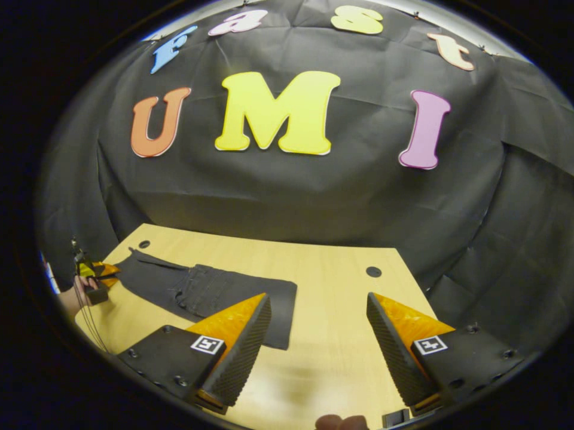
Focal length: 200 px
straight-line distance the jeans at [205, 289] to the worktop at [330, 310] (mm) = 326
straight-line distance pixel [371, 125] to pixel [191, 261] (mm) = 748
straight-line distance pixel [457, 238] to pixel [290, 177] (mm) = 776
straight-line distance pixel [318, 192] to pixel [369, 217] (mm) = 219
pixel [351, 236] depth from viewpoint (mm) = 682
distance camera to the jeans at [205, 289] (mm) = 425
depth at the worktop at [330, 310] (mm) = 413
pixel [457, 238] observed depth (mm) = 587
